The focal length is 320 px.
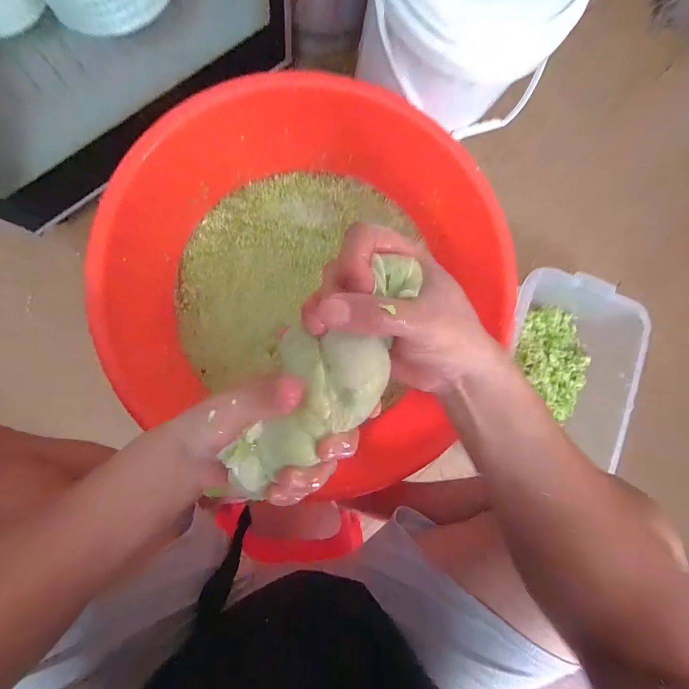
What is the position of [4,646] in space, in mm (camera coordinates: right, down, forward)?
(-223, 198, 208)

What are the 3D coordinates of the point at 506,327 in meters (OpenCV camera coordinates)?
(0.275, -0.029, 0.537)

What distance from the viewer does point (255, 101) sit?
513 millimetres

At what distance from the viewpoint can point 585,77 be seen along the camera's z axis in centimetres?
84.5

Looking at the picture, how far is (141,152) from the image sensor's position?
0.46 m

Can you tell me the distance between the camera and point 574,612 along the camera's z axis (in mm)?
237

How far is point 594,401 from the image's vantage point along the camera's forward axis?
616 millimetres

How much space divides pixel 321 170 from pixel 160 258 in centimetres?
36.8

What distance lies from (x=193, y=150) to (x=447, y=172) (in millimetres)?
433

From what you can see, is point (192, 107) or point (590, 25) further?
point (590, 25)

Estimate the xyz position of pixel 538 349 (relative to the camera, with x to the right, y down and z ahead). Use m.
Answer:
(0.382, 0.009, 0.625)

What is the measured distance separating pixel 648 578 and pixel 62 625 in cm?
40.3

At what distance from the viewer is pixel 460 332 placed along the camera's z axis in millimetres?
193

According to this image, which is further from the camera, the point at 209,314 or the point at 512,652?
the point at 209,314

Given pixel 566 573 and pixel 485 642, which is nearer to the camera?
pixel 566 573

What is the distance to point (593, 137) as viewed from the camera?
34.48 inches

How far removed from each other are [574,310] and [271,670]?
762 mm

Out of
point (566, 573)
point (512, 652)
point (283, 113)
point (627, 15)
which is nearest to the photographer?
point (566, 573)

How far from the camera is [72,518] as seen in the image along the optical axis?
0.739ft

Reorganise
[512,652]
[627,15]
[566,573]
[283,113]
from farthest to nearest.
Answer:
[627,15] > [283,113] > [512,652] > [566,573]

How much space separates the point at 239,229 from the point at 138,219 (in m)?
0.19

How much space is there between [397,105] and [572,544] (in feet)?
2.05

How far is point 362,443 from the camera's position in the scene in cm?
64.8
